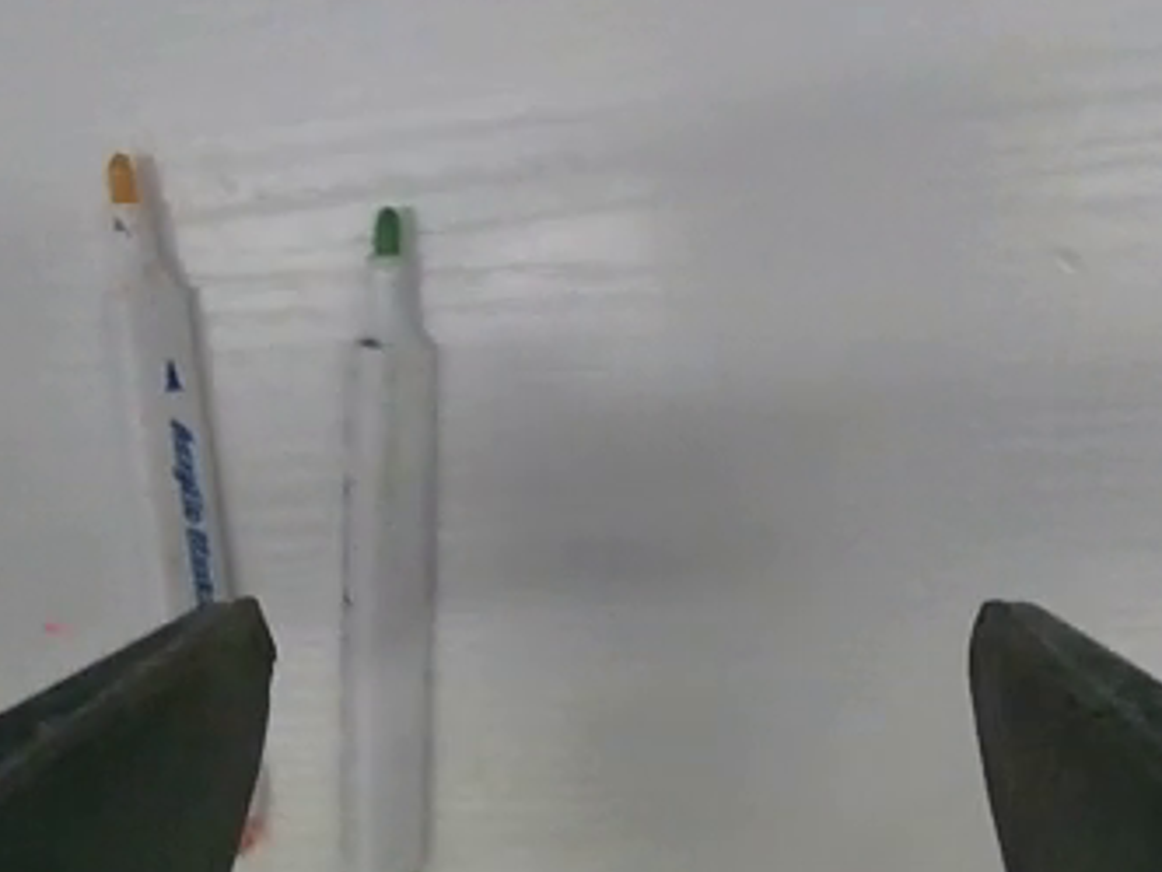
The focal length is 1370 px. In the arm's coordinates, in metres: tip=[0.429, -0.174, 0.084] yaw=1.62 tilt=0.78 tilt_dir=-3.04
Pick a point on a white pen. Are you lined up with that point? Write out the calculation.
White pen: pixel (393, 358)
Spot straight below the gripper: (655, 528)
Gap right in the picture ≈ -0.041 m
Gap up in the picture ≈ 0.027 m
Picture right, in the arm's axes = (cos(yaw), sin(yaw)) = (cos(1.62), sin(1.62)) = (-0.049, 0.999)
Picture up, in the arm's axes = (-sin(yaw), cos(yaw)) = (-0.999, -0.049)
Move = gap right × picture right + gap up × picture up = -0.041 × (-0.049, 0.999) + 0.027 × (-0.999, -0.049) = (-0.025, -0.042) m
Goal = tip + move = (0.429, -0.174) + (-0.025, -0.042) = (0.404, -0.216) m
Length of the move = √((-0.025)² + (-0.042)²) = 0.049 m
Lined up (within 0.02 m)? 0.049 ≥ 0.02, so no
